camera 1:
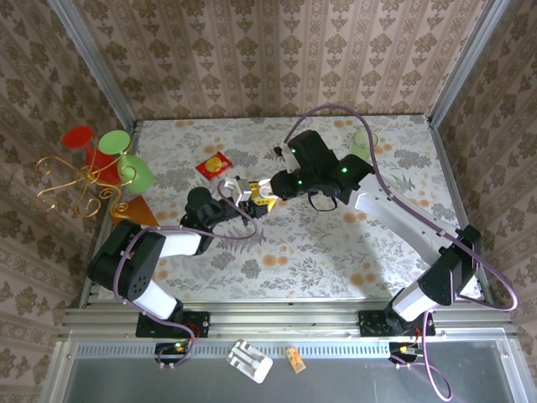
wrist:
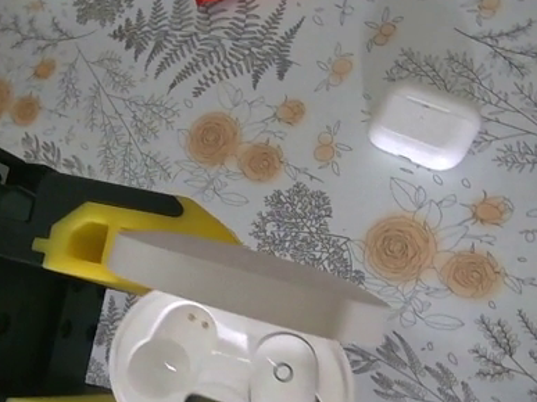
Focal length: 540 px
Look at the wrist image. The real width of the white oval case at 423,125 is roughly 5.7cm.
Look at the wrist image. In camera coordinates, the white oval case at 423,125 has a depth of 31.2cm.
